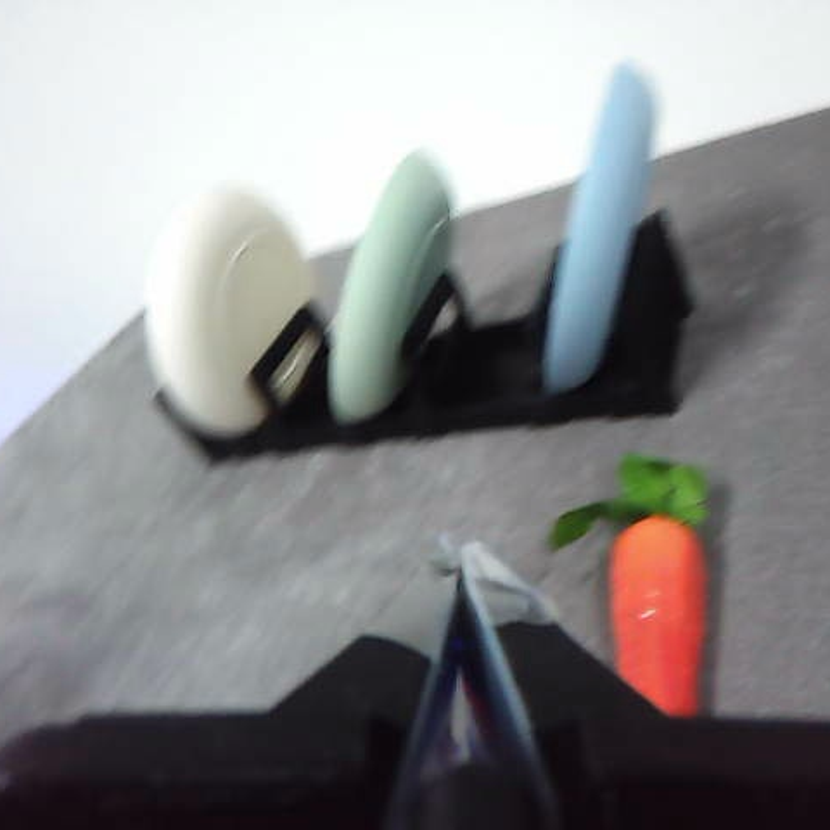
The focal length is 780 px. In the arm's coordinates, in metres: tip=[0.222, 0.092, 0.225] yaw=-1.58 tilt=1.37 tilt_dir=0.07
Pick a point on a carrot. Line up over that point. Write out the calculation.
Carrot: pixel (659, 604)
Going straight down, the gripper lands: below the image
Offset right in the image: about 0.025 m
Offset up in the image: about 0.138 m
Image right, in the arm's axes = (cos(yaw), sin(yaw)) = (cos(-1.58), sin(-1.58)) = (-0.009, -1.000)
Image up, in the arm's axes = (-sin(yaw), cos(yaw)) = (1.000, -0.009)
Move = offset right * image right + offset up * image up = 0.025 * (-0.009, -1.000) + 0.138 * (1.000, -0.009) = (0.138, -0.026) m
Goal = tip + move = (0.222, 0.092) + (0.138, -0.026) = (0.360, 0.066) m
Distance to move = sqrt(0.138^2 + (-0.026)^2) = 0.140 m
Lined up before moving (within 0.02 m)? 0.140 >= 0.02, so no
